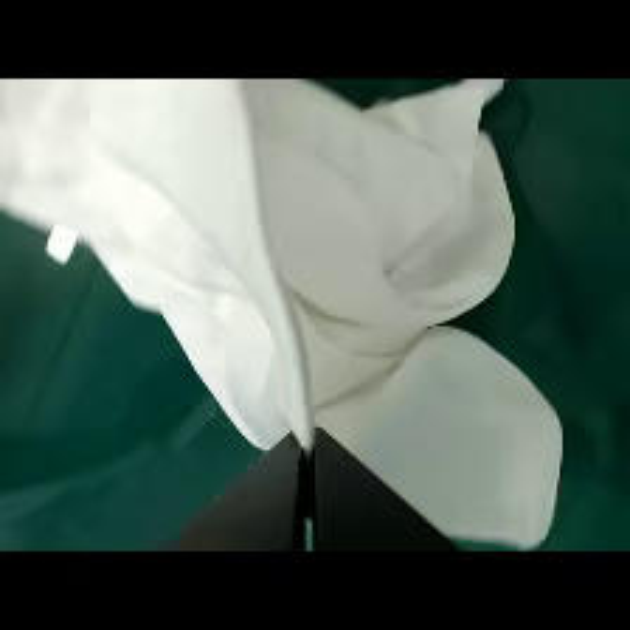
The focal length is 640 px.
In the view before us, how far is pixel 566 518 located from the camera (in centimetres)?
28.2

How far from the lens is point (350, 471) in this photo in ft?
0.45

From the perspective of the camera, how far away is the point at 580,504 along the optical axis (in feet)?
0.91

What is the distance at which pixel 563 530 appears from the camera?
0.929 feet

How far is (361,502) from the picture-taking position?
123 millimetres

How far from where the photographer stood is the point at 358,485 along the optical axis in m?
0.13

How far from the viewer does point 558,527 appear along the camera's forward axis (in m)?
0.28

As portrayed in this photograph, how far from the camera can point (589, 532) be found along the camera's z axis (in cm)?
27.8

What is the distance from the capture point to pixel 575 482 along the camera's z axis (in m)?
0.28
